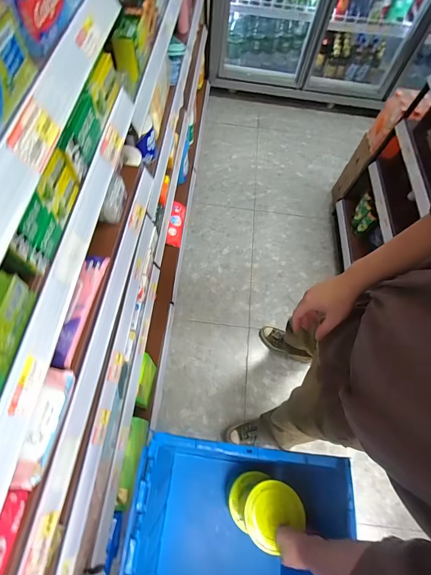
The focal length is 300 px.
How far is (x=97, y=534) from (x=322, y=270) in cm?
167.3

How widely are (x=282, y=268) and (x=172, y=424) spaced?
1102 millimetres

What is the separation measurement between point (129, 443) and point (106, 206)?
0.78 metres

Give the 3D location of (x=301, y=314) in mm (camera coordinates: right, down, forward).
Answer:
(168, 57, 603)

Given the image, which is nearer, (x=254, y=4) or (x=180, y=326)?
(x=180, y=326)

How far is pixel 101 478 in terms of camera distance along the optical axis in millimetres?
747

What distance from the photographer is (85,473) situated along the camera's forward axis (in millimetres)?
599

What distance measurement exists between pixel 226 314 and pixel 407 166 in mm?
1108

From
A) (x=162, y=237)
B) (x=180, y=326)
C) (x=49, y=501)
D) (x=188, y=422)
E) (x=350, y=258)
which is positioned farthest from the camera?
(x=350, y=258)

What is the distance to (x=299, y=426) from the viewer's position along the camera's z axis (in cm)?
79.3

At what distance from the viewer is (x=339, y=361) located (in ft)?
1.95

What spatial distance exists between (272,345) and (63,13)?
1464 mm

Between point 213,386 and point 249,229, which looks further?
point 249,229

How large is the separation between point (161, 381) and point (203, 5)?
2280mm

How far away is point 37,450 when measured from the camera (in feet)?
1.33

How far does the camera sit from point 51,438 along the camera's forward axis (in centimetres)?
42.1

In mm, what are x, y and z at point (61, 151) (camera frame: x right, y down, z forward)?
(-202, -174, 399)

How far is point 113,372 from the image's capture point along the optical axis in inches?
27.29

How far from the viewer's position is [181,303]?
169.5cm

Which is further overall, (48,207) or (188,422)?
(188,422)

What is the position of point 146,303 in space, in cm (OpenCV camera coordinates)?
(-24.7, 6.5, 106.1)

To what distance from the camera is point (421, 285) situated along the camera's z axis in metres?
0.38

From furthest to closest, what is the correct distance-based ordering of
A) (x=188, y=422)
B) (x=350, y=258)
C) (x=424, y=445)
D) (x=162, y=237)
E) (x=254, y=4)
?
(x=254, y=4), (x=350, y=258), (x=188, y=422), (x=162, y=237), (x=424, y=445)
